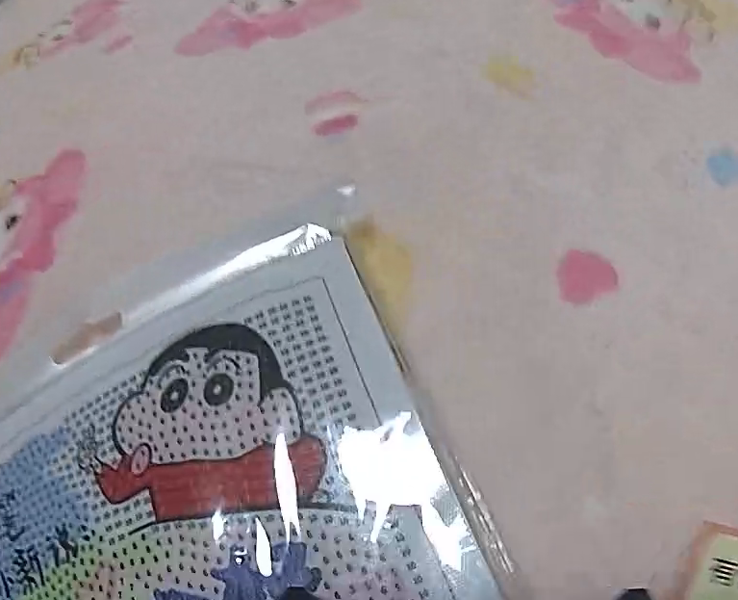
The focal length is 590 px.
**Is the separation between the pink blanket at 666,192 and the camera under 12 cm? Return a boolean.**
false

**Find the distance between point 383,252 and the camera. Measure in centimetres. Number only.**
17.4

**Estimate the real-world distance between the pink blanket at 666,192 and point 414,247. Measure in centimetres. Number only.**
8.3

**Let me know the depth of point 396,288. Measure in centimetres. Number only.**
16.7

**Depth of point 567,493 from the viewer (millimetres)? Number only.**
128

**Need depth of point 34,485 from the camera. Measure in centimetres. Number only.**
15.7

